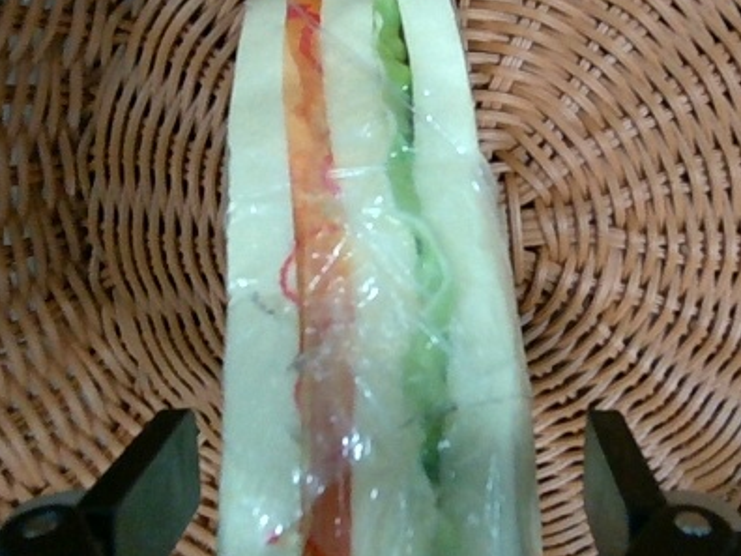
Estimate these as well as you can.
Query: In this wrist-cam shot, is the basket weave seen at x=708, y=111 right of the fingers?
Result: Yes.
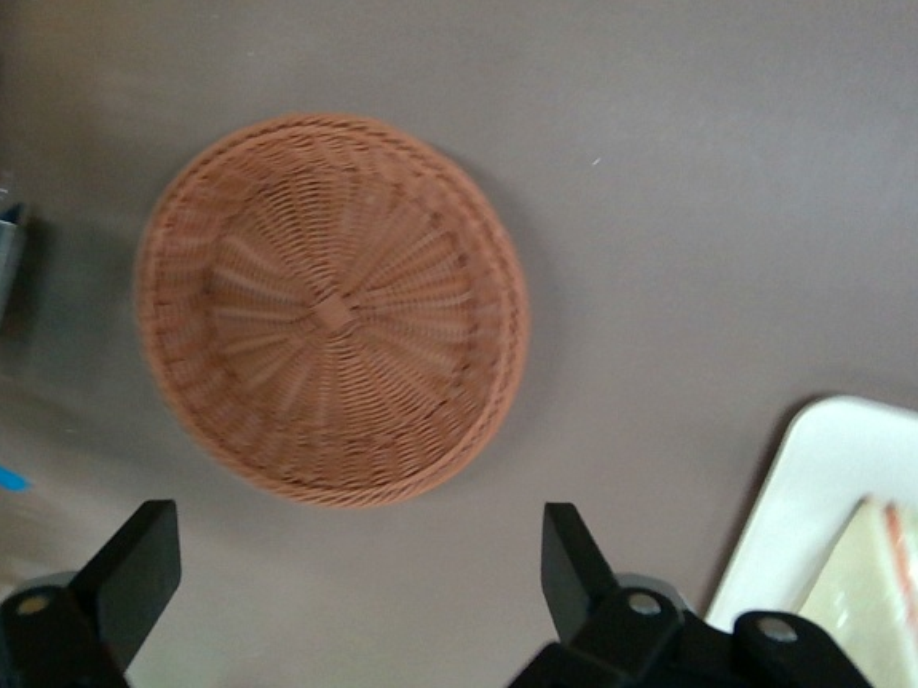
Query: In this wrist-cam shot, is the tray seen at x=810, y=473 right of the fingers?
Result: Yes.
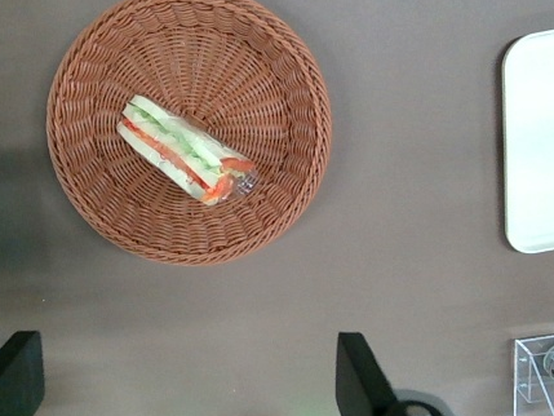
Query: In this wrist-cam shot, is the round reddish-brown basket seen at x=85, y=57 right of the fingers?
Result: No.
